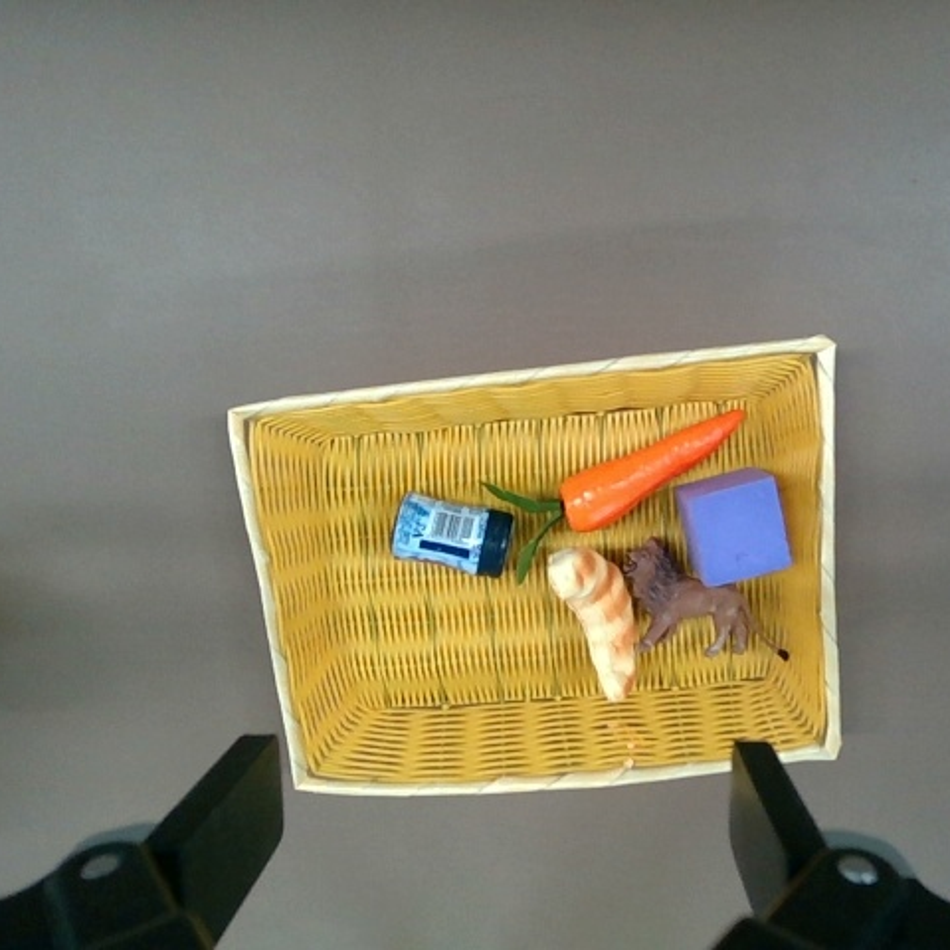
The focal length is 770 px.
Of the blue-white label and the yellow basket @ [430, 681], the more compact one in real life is the blue-white label.
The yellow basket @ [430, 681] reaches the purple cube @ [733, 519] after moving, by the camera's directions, 8.3 in to the right, 5.0 in up and 3.4 in back.
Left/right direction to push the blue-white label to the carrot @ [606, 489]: right.
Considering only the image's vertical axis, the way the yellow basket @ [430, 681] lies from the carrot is down.
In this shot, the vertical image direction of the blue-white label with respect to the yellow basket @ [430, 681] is up.
